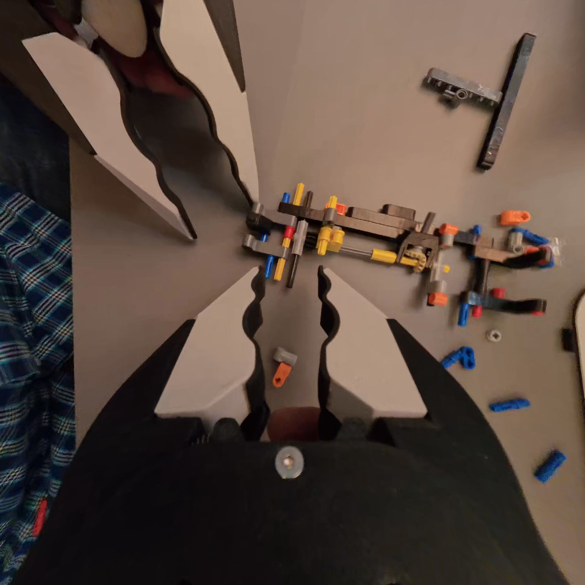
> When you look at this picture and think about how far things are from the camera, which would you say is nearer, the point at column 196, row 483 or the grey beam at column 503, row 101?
point at column 196, row 483
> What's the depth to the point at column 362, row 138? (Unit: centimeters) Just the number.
18.3
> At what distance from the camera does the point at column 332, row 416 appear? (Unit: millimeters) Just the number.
169
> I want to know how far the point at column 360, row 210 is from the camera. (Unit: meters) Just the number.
0.171
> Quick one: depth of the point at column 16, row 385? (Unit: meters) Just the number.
0.146
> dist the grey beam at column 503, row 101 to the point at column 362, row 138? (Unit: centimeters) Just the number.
10.0
